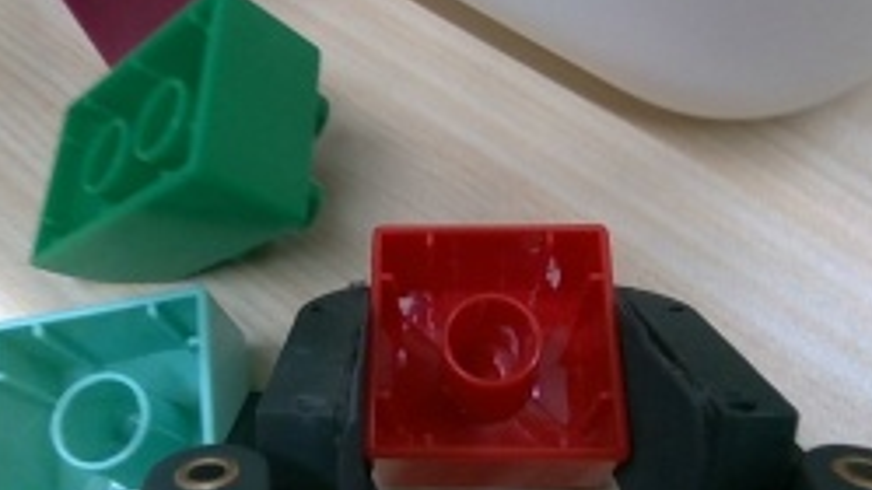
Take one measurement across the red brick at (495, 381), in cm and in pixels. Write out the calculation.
Actual size ≈ 3.0 cm
Edge pixels: (495, 225), (495, 481)
Apparent size = 481 - 225 = 256 px
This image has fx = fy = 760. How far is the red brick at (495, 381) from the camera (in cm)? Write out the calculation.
Depth = focal length · actual size / apparent size = 760 · 3.0 / 256 = 8.9 cm
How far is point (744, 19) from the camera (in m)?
0.102
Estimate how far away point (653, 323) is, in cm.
8.4
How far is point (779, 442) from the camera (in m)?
0.067
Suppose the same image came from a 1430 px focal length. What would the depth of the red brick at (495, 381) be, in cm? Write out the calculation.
Depth = focal length · actual size / apparent size = 1430 · 3.0 / 256 = 16.8 cm
